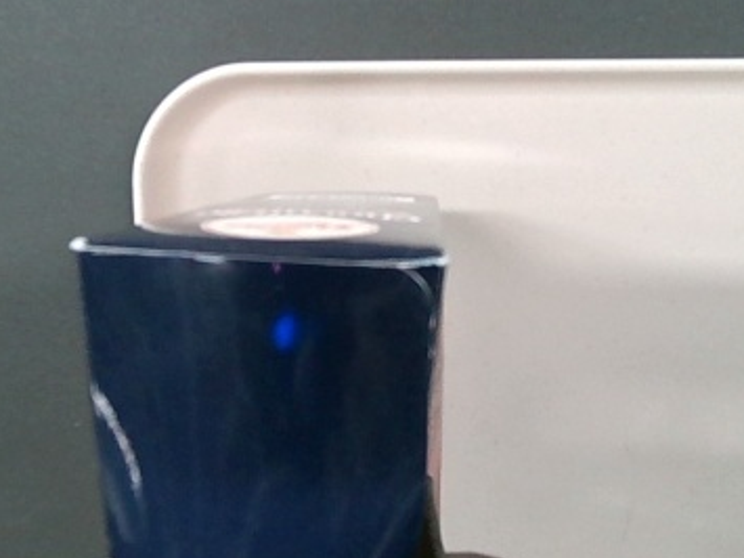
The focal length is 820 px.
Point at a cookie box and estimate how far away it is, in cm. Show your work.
Position in the image: (265, 487)
Edge pixels: (104, 486), (431, 451)
Span in the image = sqrt((431 - 104)^2 + (486 - 451)^2) = 329 px
True span: about 4.1 cm
Distance = focal length * true span / span in the image = 820 * 4.1 / 329 = 10.2 cm
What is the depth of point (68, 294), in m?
0.253
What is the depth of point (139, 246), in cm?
9.3
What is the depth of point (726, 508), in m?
0.251
